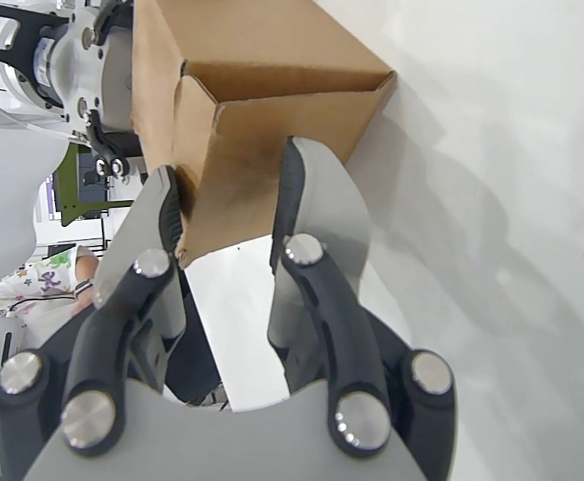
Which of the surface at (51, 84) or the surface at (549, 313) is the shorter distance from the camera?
surface at (549, 313)
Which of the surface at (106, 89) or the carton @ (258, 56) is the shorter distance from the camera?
carton @ (258, 56)
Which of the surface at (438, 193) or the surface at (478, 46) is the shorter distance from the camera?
surface at (478, 46)
